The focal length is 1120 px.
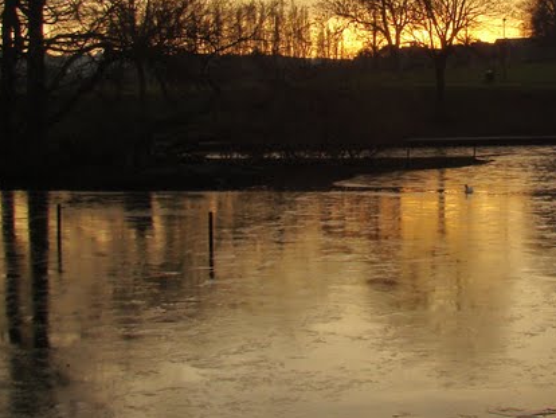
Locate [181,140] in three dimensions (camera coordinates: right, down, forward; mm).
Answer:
(-3617, -2631, 43298)

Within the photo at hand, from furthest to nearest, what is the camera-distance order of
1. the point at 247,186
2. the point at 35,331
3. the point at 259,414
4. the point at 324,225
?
the point at 247,186
the point at 324,225
the point at 35,331
the point at 259,414

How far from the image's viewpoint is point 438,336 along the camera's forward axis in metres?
15.4

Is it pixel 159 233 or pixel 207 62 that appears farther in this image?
pixel 207 62

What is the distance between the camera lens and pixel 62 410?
12.6 metres

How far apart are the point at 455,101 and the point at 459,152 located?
21559mm

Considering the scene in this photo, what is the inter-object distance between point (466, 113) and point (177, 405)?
6425 centimetres

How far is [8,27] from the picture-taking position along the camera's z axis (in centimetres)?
4225

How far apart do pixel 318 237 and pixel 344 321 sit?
9.21m

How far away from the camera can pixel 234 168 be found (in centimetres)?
4211

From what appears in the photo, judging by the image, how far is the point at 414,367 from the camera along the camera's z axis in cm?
1389

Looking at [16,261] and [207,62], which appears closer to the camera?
[16,261]

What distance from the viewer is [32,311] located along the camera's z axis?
18.0 m

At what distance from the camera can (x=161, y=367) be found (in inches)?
561

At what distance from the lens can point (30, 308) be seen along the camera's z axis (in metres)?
18.3

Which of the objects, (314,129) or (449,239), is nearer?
(449,239)

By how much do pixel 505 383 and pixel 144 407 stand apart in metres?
4.08

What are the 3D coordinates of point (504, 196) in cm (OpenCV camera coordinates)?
(701, -35, 3427)

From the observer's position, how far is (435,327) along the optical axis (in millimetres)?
16013

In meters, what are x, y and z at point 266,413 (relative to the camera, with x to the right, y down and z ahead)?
(-0.10, 2.18, 12.28)

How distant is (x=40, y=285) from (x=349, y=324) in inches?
253

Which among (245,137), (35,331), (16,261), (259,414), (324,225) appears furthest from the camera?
(245,137)

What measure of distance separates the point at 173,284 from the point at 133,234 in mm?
6996
